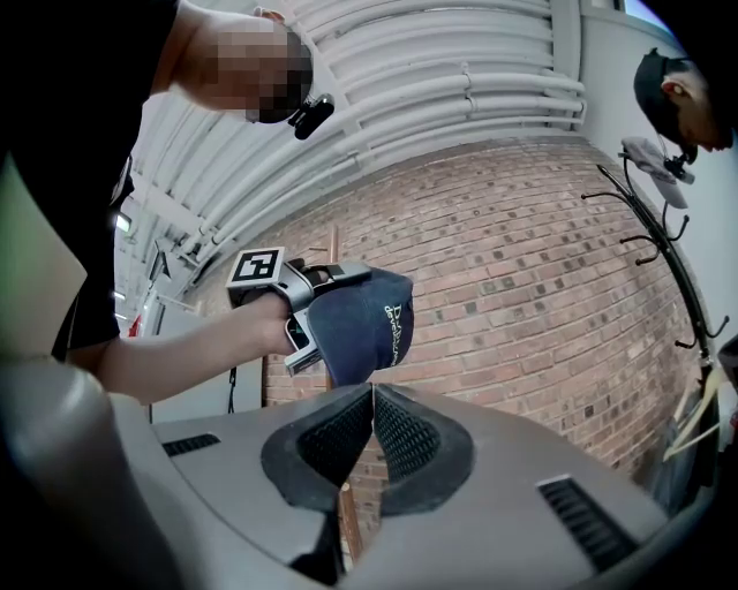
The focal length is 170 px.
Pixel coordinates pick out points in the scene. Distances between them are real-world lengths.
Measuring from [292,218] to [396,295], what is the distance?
1.38m

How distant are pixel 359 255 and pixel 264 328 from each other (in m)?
0.72

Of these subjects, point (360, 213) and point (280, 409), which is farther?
point (360, 213)

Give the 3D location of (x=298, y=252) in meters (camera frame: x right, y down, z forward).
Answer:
(-0.466, -0.282, 1.047)

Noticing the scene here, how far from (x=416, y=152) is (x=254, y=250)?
1.36m

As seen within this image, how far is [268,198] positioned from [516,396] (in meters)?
1.77

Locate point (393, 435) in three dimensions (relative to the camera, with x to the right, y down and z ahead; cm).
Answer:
(1.2, 7.6, 8.1)

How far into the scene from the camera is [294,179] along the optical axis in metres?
1.03

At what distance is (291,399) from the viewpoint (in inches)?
27.37

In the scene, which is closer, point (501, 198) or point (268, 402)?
point (501, 198)

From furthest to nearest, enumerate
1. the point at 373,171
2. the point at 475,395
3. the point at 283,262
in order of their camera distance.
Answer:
the point at 373,171, the point at 475,395, the point at 283,262

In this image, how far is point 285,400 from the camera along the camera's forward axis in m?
0.70

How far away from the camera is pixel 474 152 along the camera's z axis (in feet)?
2.77

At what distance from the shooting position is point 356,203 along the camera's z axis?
1.02 metres

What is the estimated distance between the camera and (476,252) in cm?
62.5

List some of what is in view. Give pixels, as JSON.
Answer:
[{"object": "cap", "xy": [367, 333]}]

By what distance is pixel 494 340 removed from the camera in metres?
0.50

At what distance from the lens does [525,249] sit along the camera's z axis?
21.64 inches
